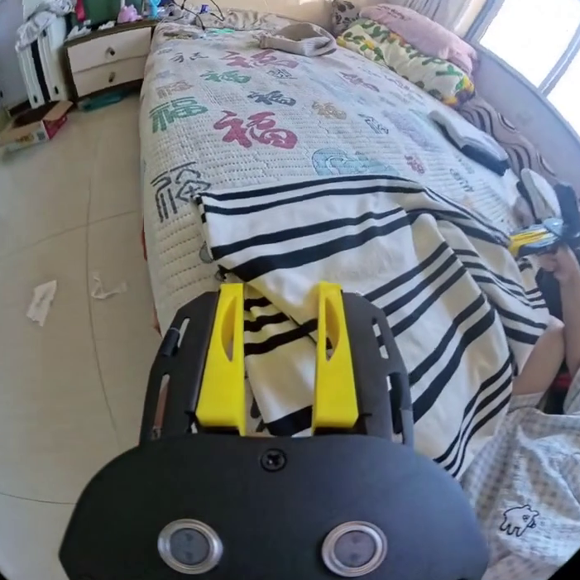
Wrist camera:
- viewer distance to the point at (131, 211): 0.67 metres
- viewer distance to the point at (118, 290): 0.57 metres
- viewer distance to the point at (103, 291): 0.56 metres
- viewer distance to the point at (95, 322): 0.52 metres
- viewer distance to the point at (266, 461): 0.05 metres
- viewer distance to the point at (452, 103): 0.93 metres
